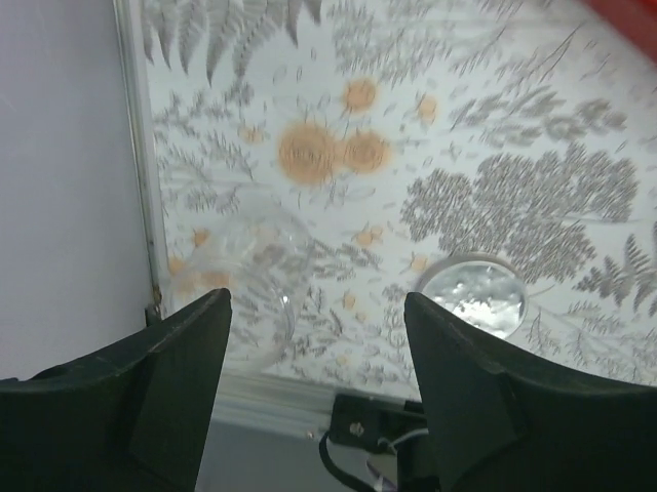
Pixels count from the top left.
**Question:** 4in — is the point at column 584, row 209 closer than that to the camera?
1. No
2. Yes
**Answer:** 1

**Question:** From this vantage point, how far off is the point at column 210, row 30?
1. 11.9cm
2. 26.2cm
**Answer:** 2

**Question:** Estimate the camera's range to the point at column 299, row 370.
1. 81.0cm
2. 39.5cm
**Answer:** 2

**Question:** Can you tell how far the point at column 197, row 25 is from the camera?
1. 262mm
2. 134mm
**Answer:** 1

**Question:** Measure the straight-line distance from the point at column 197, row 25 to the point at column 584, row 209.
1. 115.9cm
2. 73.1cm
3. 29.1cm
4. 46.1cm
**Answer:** 3

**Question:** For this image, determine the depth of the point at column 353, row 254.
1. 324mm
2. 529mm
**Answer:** 1

